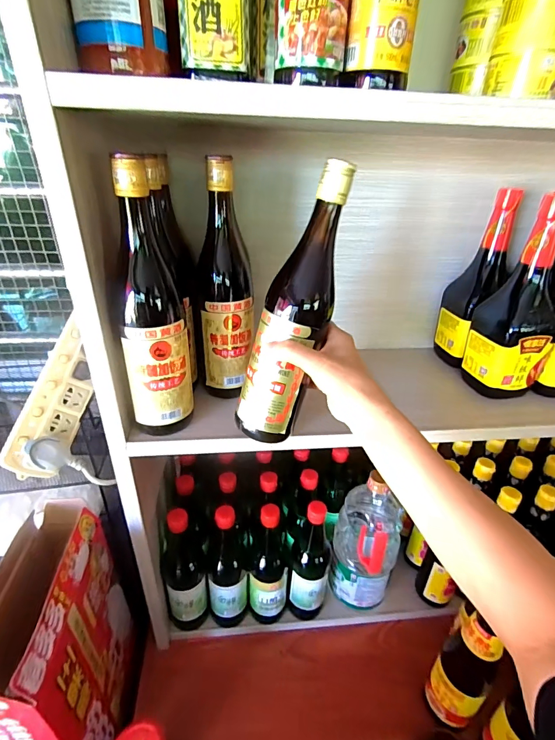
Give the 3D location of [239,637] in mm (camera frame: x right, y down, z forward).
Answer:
(-68, 475, 674)

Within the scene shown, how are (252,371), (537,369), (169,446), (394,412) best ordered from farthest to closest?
(537,369), (169,446), (252,371), (394,412)

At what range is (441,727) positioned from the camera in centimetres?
58.3

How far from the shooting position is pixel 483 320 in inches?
21.10

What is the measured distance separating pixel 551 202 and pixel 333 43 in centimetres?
31.0

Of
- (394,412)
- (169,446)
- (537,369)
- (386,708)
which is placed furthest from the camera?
(386,708)

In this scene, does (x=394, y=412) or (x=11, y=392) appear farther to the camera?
(x=11, y=392)

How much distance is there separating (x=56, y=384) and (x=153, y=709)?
0.539 meters

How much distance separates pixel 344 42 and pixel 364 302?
0.344m

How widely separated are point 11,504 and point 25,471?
0.144 meters

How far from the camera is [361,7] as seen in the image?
1.135ft

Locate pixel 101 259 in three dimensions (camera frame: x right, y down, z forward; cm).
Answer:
(-17.3, -10.8, 37.2)

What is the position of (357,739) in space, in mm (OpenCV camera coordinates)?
(123, 565, 581)

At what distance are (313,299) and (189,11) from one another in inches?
10.85

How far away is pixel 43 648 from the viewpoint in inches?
15.09

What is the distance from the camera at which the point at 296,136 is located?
50.9 cm

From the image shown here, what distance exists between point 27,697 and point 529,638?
439 mm

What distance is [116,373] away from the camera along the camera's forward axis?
15.77 inches

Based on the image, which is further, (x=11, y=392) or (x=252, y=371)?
(x=11, y=392)

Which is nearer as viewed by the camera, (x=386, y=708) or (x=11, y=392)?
(x=386, y=708)

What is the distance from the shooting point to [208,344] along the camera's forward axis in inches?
18.65

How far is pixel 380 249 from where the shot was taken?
0.590m

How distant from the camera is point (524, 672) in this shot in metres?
0.285
